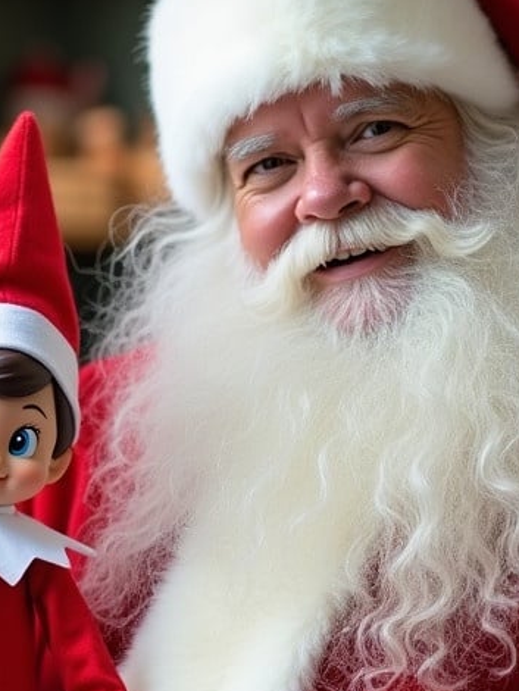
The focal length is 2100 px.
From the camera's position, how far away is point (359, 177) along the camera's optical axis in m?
1.51

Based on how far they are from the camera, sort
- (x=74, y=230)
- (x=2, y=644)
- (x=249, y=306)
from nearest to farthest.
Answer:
(x=2, y=644) < (x=249, y=306) < (x=74, y=230)

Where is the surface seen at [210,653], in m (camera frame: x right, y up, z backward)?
(-0.03, -0.21, -1.41)

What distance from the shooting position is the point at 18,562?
1.34 meters

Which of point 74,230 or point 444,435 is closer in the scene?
point 444,435

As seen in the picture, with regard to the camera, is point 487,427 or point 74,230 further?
point 74,230

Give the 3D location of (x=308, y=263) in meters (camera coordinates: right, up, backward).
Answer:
(0.03, 0.06, -1.51)

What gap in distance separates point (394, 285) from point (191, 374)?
180 millimetres

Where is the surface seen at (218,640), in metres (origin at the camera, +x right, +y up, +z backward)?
(-0.03, -0.20, -1.42)

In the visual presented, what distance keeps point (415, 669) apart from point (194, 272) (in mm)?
444

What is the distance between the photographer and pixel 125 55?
363 centimetres

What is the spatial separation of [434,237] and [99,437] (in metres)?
0.33

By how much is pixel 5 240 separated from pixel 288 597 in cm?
30

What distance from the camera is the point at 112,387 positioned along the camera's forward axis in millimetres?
1678

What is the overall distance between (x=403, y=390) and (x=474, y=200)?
16cm

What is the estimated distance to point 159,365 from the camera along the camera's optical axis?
5.34 feet

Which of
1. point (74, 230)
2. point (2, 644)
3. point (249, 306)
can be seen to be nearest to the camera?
point (2, 644)

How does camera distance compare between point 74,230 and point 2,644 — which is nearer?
point 2,644

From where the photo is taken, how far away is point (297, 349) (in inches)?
60.1

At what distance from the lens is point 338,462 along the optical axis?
1.46m

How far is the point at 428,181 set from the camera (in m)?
1.52

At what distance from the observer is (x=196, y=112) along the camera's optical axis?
1.58 m

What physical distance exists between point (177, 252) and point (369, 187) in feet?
0.91
